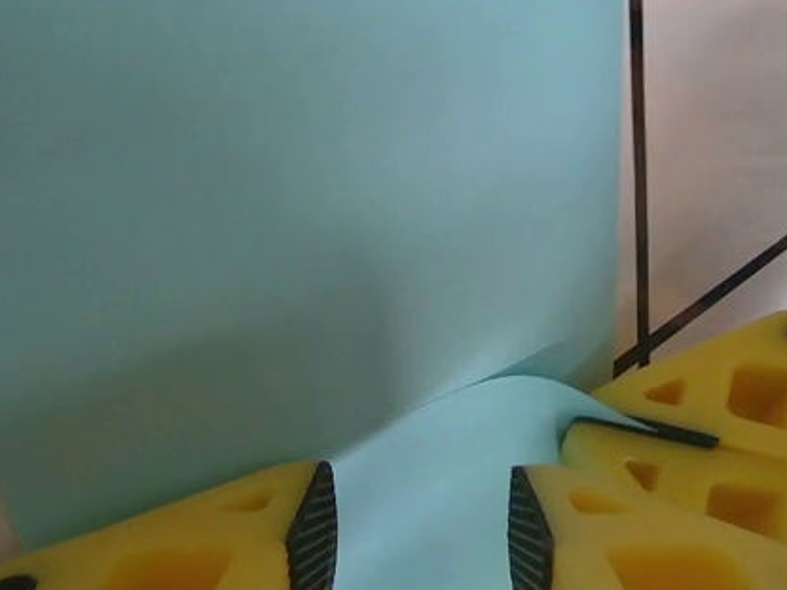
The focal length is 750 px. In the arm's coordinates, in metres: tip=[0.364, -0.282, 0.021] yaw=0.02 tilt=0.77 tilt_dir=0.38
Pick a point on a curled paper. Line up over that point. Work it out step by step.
Curled paper: at (444, 505)
Going straight down, the gripper lands at: (365, 462)
Gap right in the picture: about 0.015 m
Gap up in the picture: about -0.013 m
Picture right, in the arm's axes = (cos(yaw), sin(yaw)) = (cos(0.02), sin(0.02)) = (1.000, 0.020)
Picture up, in the arm's axes = (-sin(yaw), cos(yaw)) = (-0.020, 1.000)
Move = gap right * picture right + gap up * picture up = 0.015 * (1.000, 0.020) + (-0.013) * (-0.020, 1.000) = (0.015, -0.013) m
Target = tip + move = (0.364, -0.282) + (0.015, -0.013) = (0.379, -0.295) m
Distance to move = sqrt(0.015^2 + (-0.013)^2) = 0.01985 m
Lined up to begin with (within 0.02 m)? 0.01985 < 0.02, so yes
